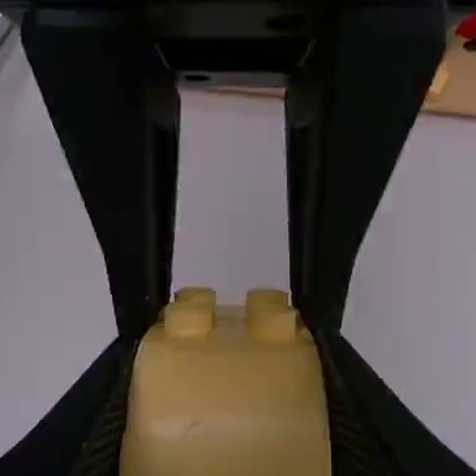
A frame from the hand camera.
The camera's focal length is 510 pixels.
Looking at this photo, what's the depth of the block near (227,411)? Reply in plain English. Along the camera's viewing axis, the block near (227,411) is 7.7 cm out.
